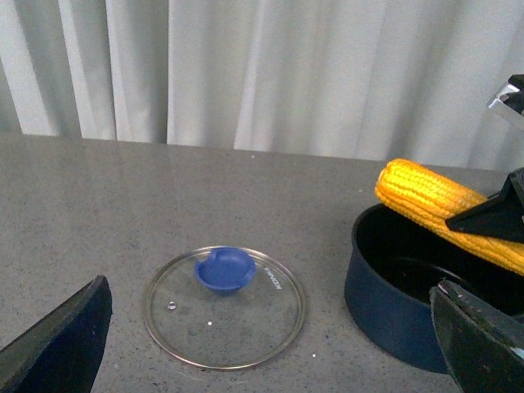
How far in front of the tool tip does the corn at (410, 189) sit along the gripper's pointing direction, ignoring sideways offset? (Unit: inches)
about 10.2 in
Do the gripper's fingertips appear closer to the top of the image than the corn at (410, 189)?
no
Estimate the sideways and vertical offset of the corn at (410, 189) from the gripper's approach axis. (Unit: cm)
right: 16.3 cm, down: 10.5 cm
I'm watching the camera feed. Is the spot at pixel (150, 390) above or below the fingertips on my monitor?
below
